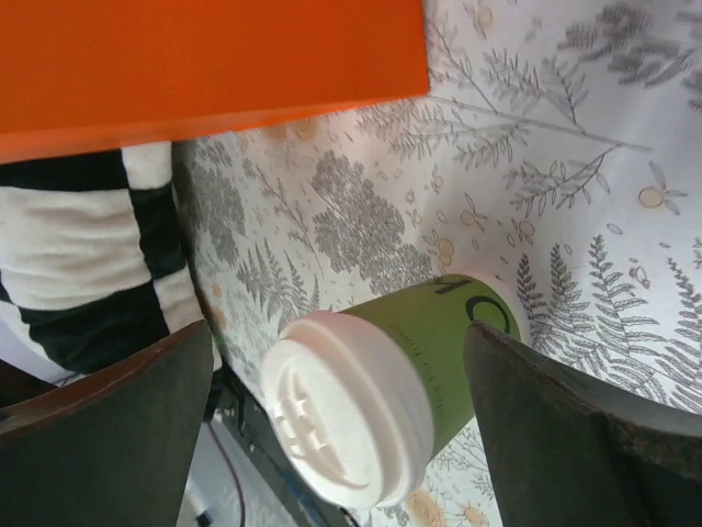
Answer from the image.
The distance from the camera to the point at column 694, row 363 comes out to 19.6 centimeters.
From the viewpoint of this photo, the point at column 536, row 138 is 21.7 centimeters away.
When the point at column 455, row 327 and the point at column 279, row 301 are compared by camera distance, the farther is the point at column 279, row 301.
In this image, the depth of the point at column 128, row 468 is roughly 8.9 centimeters.
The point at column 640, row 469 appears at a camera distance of 6.2 centimeters.
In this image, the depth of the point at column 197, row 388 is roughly 13.0 centimeters.
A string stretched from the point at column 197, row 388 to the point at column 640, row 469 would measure 10.6 centimeters.
